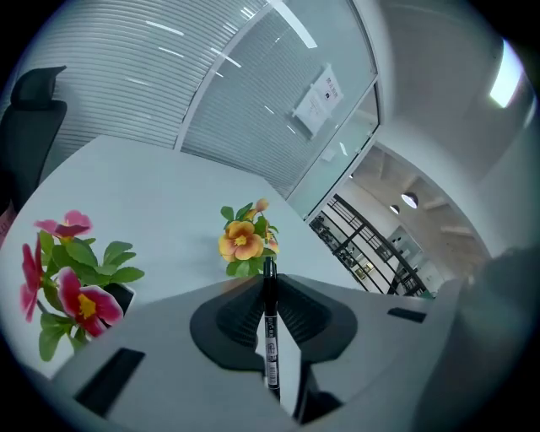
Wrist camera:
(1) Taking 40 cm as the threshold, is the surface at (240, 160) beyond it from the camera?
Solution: yes
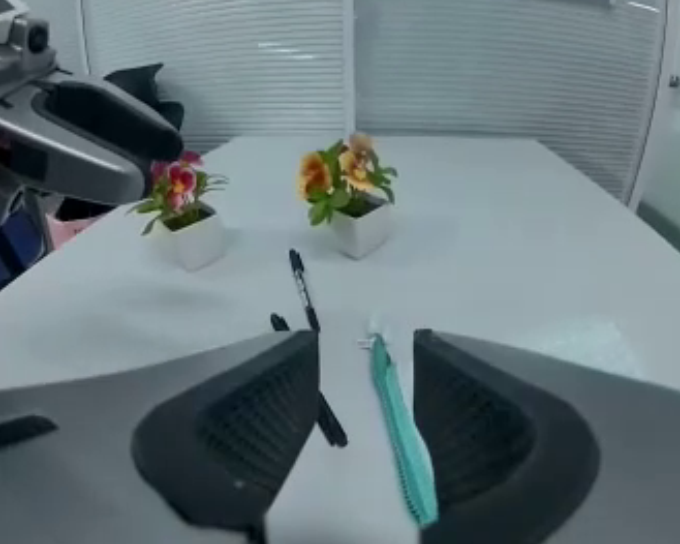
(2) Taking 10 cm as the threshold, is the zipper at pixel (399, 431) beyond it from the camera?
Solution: yes
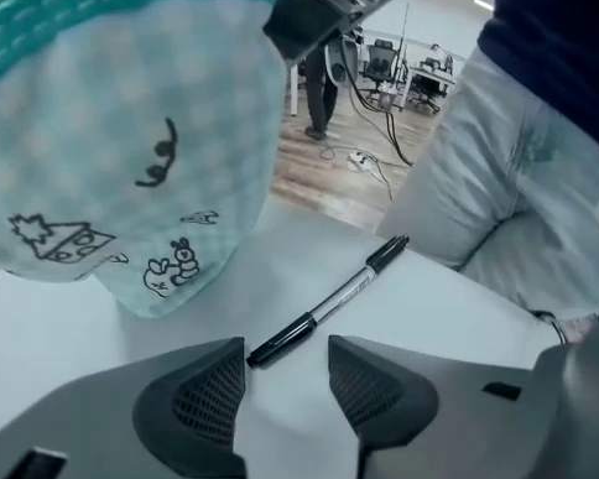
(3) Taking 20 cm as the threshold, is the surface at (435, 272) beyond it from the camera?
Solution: no
